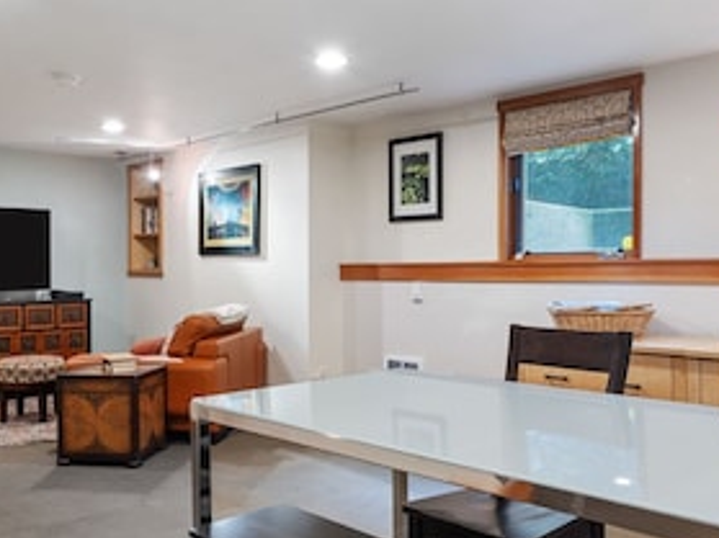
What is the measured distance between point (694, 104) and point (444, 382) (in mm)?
2522

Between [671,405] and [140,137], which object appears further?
[140,137]

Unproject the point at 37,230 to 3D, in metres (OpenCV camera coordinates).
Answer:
(-2.98, -0.36, 7.05)

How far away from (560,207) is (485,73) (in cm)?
97

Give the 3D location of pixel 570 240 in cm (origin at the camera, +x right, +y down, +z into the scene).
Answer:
(126, -17, 465)

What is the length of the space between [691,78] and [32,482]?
160 inches

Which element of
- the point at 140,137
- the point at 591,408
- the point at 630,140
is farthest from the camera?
the point at 140,137

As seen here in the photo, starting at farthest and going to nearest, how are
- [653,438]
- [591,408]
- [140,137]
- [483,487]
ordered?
[140,137], [591,408], [653,438], [483,487]

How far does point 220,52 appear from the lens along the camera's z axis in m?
3.91

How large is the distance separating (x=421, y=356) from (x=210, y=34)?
2.74m

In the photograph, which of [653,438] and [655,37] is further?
[655,37]

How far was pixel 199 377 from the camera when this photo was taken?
4975mm

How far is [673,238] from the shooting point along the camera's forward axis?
4.12m

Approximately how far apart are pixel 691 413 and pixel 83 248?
6.72 metres

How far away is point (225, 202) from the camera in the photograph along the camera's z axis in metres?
6.37

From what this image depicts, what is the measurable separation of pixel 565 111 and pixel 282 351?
268 centimetres

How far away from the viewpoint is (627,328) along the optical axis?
387 centimetres

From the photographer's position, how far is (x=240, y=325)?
5505 mm

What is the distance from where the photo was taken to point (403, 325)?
5.52 m

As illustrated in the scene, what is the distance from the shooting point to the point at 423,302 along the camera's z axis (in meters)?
5.37

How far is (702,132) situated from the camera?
401 centimetres

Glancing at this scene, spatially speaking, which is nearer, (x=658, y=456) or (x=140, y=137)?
(x=658, y=456)

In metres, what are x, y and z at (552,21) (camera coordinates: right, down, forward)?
(0.85, -1.10, 3.46)
